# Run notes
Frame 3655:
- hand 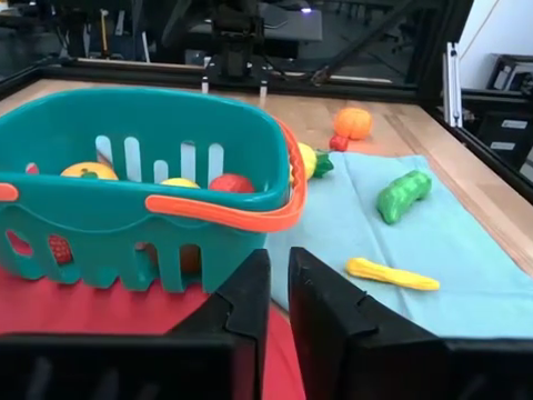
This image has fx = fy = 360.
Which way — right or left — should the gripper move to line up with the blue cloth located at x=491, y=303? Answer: right
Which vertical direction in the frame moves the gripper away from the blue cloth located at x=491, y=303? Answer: up
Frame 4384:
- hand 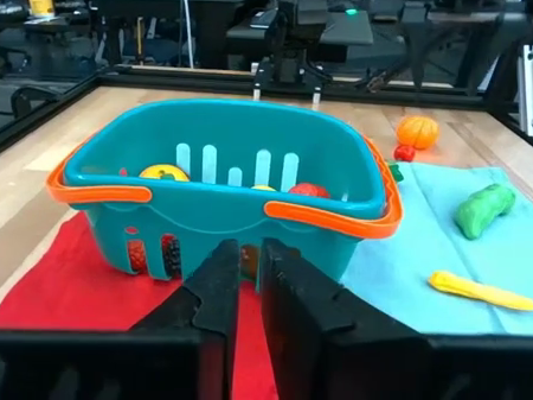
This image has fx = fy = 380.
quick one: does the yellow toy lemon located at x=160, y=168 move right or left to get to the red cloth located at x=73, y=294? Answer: left
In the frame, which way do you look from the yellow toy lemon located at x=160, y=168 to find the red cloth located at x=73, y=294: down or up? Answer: down
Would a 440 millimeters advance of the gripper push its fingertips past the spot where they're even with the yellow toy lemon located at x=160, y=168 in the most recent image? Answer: yes
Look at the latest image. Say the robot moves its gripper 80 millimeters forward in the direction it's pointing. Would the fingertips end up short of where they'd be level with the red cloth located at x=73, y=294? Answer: yes
